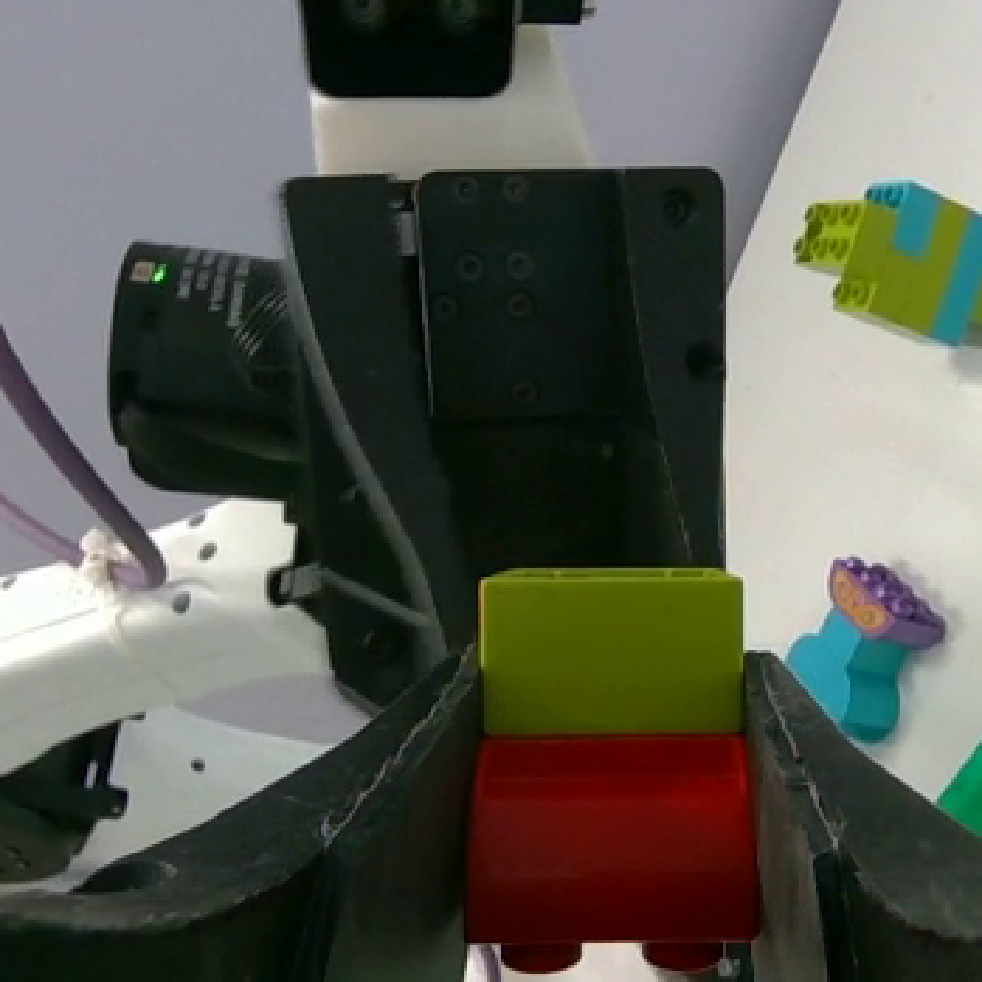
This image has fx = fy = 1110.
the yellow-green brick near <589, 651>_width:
0.019 meters
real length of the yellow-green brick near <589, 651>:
0.031 meters
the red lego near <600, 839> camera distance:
0.118 meters
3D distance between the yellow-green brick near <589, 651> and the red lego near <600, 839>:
0.023 meters
